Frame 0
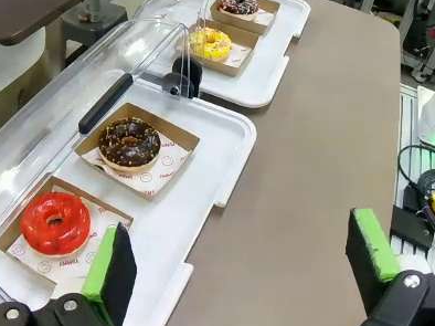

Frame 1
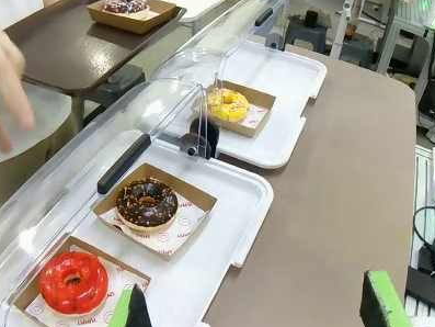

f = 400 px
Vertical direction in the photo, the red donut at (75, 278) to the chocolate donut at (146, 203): up.
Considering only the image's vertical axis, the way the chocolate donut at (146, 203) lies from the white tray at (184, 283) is up.
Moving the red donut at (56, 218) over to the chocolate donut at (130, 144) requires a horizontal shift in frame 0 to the right.
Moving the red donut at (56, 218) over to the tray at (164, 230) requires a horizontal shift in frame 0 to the right.
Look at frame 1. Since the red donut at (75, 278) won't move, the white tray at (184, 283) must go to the left in the image to meet it.
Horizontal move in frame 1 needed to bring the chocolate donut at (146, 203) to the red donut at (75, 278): left.
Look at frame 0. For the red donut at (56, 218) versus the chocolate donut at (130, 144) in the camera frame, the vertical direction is down.
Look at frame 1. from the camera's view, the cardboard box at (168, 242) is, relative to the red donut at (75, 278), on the right.
